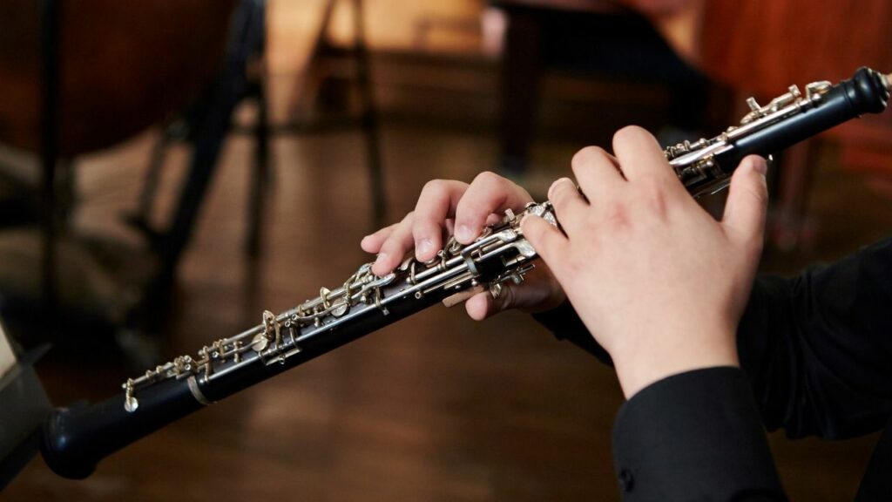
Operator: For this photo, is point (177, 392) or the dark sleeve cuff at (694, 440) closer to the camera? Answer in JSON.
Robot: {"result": "dark sleeve cuff at (694, 440)"}
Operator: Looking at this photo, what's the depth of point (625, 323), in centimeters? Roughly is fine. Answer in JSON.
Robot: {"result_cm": 82}
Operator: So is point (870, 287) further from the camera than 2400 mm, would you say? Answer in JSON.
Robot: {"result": false}
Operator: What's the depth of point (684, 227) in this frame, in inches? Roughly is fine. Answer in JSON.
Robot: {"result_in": 32}
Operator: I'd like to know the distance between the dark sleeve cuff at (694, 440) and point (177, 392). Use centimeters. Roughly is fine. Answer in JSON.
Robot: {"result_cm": 40}
